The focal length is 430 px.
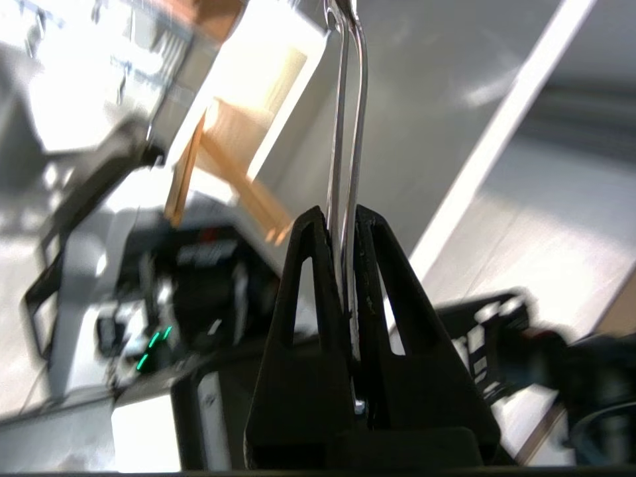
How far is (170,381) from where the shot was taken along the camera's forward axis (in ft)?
1.326

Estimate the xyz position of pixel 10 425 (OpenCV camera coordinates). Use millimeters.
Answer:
(-268, 163, 363)

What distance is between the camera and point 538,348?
0.528 meters

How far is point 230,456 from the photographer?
412 millimetres

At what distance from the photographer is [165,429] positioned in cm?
39.6

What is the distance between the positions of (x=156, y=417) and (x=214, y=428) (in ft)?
0.183

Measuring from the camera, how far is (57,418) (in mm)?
371

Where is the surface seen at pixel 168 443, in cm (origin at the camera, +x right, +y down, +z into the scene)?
(-14.1, 19.4, 39.8)

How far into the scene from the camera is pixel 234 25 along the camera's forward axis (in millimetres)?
343

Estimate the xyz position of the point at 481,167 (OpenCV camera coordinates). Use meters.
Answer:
(0.086, -0.037, 0.229)

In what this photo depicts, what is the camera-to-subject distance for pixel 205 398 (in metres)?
0.413

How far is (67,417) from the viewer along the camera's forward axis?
1.225 feet

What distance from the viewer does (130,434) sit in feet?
1.275
